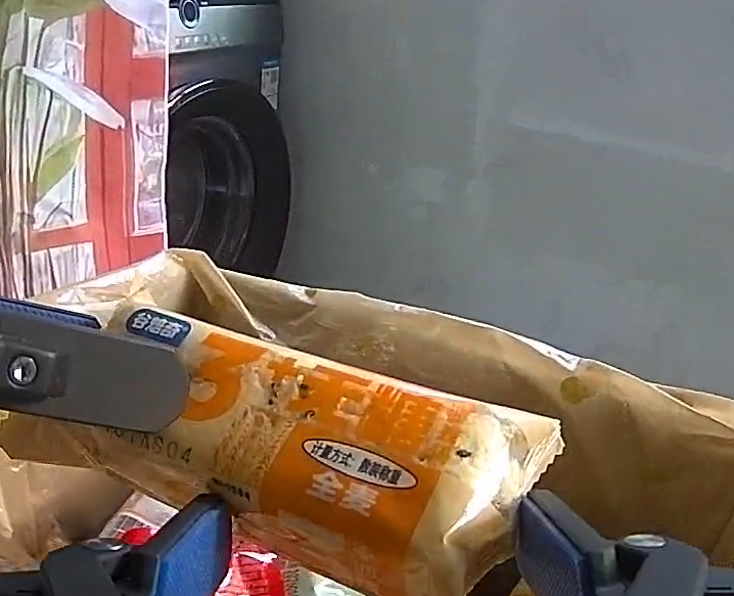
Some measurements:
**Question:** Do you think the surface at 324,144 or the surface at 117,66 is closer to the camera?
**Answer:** The surface at 117,66

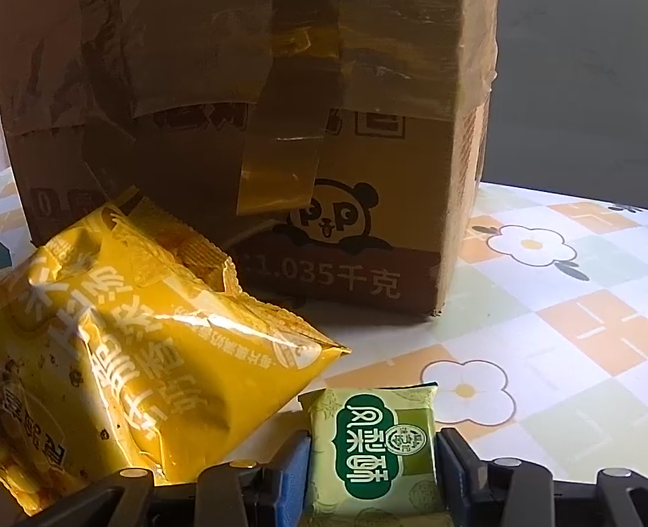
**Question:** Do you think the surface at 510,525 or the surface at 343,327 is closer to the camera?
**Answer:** The surface at 510,525

